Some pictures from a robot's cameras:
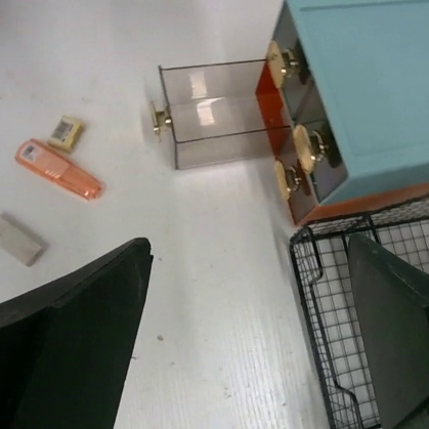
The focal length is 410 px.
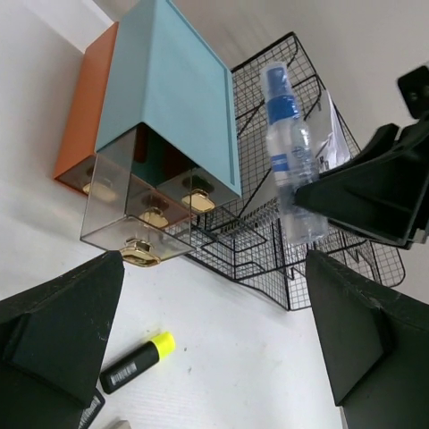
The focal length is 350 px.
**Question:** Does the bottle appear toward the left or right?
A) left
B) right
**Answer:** B)

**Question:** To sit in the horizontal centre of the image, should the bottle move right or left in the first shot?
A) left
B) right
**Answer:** B)

